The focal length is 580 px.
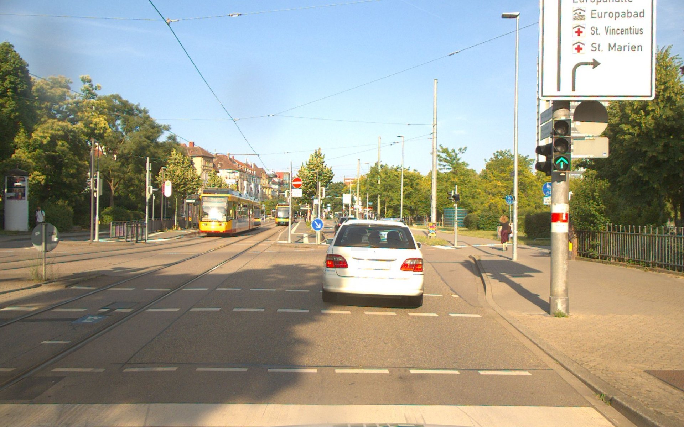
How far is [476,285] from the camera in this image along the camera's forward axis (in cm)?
1411

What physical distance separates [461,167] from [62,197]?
1490 inches

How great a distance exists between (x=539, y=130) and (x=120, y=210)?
60932 millimetres

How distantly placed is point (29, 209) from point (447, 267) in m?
31.8

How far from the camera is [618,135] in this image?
126 ft

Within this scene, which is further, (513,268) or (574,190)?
(574,190)

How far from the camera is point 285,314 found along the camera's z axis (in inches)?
349

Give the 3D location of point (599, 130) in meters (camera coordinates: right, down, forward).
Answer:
(19.25, -5.79, 44.04)

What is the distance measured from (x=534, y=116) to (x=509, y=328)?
3.39 meters

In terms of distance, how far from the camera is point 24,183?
38.5m

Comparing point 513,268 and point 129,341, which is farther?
point 513,268

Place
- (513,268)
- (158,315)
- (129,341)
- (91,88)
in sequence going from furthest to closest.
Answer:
1. (91,88)
2. (513,268)
3. (158,315)
4. (129,341)

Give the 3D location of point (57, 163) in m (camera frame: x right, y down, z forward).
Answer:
(-23.24, -3.55, 46.11)

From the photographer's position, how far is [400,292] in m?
9.00

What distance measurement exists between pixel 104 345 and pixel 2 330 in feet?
6.07

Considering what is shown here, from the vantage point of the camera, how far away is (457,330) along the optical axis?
7932 millimetres

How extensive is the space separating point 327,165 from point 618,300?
37.0 meters

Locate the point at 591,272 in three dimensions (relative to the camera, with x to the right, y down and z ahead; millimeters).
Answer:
(6586, 1617, 15519)

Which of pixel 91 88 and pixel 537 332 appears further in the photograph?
pixel 91 88

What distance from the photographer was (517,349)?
22.3ft

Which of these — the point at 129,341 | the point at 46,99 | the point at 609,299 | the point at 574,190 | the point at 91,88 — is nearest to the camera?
the point at 129,341

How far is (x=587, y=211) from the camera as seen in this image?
63.9 feet

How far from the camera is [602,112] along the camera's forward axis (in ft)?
145
